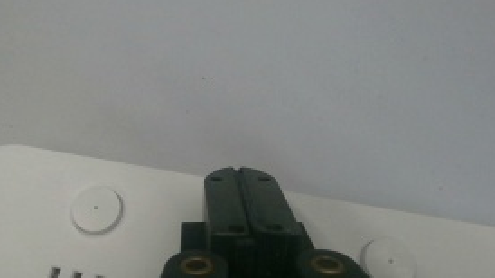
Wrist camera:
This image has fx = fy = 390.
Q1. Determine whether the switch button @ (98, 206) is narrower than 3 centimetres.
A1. yes

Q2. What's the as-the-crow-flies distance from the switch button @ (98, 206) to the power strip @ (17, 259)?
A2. Somewhere around 2.6 centimetres.

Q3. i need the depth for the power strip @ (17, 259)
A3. The depth is 10.9 centimetres.

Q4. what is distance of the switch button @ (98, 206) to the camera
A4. Somewhere near 11.4 centimetres.

